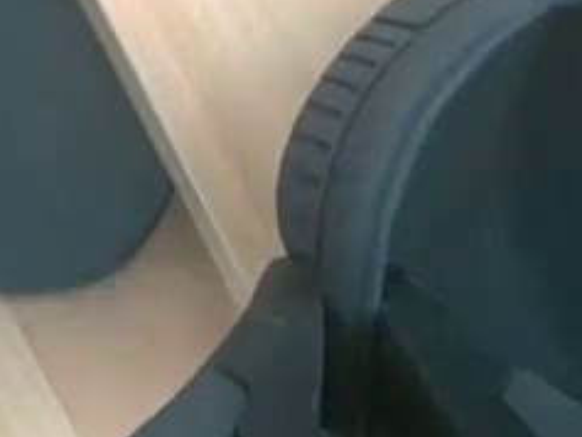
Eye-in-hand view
Question: Check whether the distance from the camera to pixel column 42, row 79 is below 3.6 inches.
Answer: no

Question: Tell me the distance between pixel column 514, row 379 and pixel column 342, row 8. No need to be exact.
Answer: roughly 5 inches

Question: Can you tell if pixel column 33, row 320 is more than 3.5 inches away from the camera?
Answer: yes

Question: Find the distance between pixel column 33, row 320 and pixel column 151, row 47. No need to be exact.
Answer: It's about 3 inches.

Question: Using depth, how far is pixel column 558, row 99 from pixel column 42, row 79? No need to be exact.
Answer: About 4 inches apart.

Question: Tell me the distance between the camera and pixel column 151, row 47. No need to be exact.
Answer: Looks like 7 inches.

Question: Between pixel column 342, row 8 and pixel column 514, row 379, which is further from where the shot was taken?
Answer: Pixel column 342, row 8 is deeper.

Question: What is the depth value of pixel column 558, row 99? No need to be exact.
Answer: Approximately 5 inches.

